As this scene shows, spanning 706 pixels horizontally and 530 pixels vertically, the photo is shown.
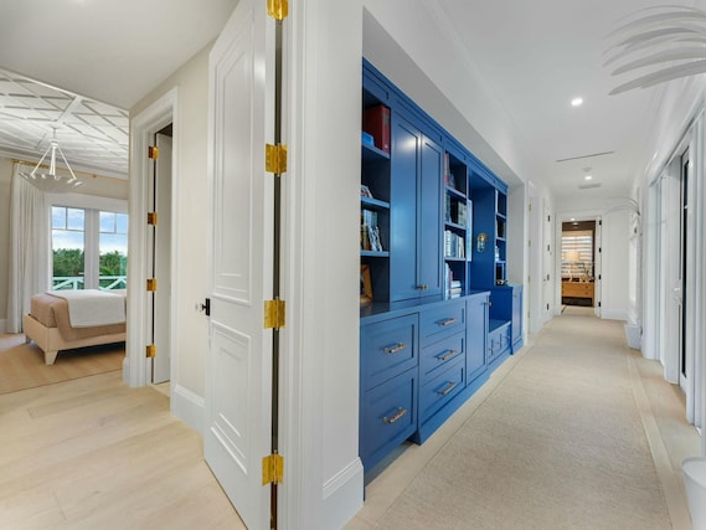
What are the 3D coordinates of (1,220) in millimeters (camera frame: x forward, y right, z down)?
(5320, -5409, -687)

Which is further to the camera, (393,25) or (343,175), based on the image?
(393,25)

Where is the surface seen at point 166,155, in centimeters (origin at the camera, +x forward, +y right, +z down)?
(314, -169, -99)

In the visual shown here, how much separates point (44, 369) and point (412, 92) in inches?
171

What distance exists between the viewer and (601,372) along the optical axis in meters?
3.64

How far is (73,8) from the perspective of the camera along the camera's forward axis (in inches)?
76.6

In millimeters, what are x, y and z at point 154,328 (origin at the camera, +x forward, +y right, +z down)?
(3053, -1759, 561)

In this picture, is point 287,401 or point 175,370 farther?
point 175,370

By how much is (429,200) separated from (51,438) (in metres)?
2.97

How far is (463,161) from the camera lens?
327 cm

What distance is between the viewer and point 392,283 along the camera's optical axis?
2.15 m

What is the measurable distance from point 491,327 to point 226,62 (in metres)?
3.45

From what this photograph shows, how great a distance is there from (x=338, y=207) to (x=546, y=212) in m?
6.56

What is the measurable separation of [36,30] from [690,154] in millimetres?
4656

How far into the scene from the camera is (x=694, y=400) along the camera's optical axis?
2.46 m

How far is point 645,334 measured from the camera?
14.1 feet

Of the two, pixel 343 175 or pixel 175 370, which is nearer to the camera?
pixel 343 175

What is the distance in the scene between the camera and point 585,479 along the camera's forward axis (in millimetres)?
1813

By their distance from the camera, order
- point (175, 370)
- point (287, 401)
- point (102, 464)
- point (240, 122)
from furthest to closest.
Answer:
1. point (175, 370)
2. point (102, 464)
3. point (240, 122)
4. point (287, 401)

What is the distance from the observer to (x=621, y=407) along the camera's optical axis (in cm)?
276

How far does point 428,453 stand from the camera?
81.1 inches

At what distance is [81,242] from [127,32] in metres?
5.61

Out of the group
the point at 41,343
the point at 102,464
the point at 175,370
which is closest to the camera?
the point at 102,464
